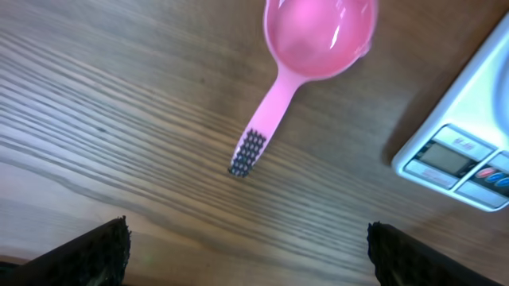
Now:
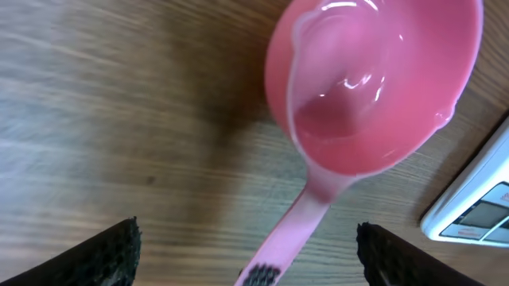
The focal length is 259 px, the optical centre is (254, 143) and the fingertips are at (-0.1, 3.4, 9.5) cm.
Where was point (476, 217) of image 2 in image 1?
[436, 158]
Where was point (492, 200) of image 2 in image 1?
[446, 143]
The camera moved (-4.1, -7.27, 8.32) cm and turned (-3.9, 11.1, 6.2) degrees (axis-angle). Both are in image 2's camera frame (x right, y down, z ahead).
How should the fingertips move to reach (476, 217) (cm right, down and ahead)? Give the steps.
Match in image 1: (436, 158)
Lens distortion: small
Corrected for the turn = (436, 158) rotated by (3.9, -11.1, -6.2) degrees = (369, 125)
Parallax in x = 369 − 476 = -107 px
Pixels from centre = 369 − 254 = 115 px
Depth = (focal length × move right − pixels from centre × move ahead) / parallax = (259 × (-4.1) − 115 × 8.32) / (-107) = (-1061.9 − 956.8) / (-107) = -2018.7 / (-107) = 18.9 cm
Right of the camera ≈ 16.4 cm
Down from the camera ≈ 5.5 cm
From the fingertips = (right, down, depth) − fingertips = (16.4, 5.5, 18.9) − (-0.1, 3.4, 9.5) = (16.5, 2.1, 9.4) cm
Between the fingers? no
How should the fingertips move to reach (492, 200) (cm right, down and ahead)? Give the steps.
Match in image 1: (446, 143)
Lens distortion: small
Corrected for the turn = (446, 143) rotated by (3.9, -11.1, -6.2) degrees = (376, 110)
Parallax in x = 376 − 492 = -116 px
Pixels from centre = 376 − 254 = 122 px
Depth = (focal length × move right − pixels from centre × move ahead) / parallax = (259 × (-4.1) − 122 × 8.32) / (-116) = (-1061.9 − 1015.04) / (-116) = -2076.94 / (-116) = 17.9 cm
Right of the camera ≈ 16.7 cm
Down from the camera ≈ 4.0 cm
From the fingertips = (right, down, depth) − fingertips = (16.7, 4.0, 17.9) − (-0.1, 3.4, 9.5) = (16.8, 0.6, 8.4) cm
Between the fingers? no
